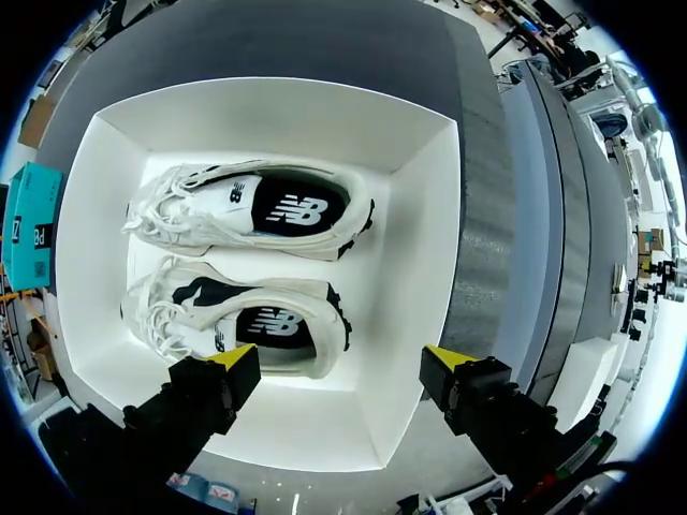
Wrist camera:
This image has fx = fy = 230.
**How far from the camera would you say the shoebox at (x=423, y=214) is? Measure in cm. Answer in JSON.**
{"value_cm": 18.0}

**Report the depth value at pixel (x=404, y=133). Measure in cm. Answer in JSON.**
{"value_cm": 17.0}

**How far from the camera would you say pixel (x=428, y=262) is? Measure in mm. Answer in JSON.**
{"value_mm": 162}

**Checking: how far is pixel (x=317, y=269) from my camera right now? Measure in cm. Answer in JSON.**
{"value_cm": 26.3}

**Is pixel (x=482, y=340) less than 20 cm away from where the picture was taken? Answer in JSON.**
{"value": false}

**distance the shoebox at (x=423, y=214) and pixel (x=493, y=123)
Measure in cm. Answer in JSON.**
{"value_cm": 33.6}

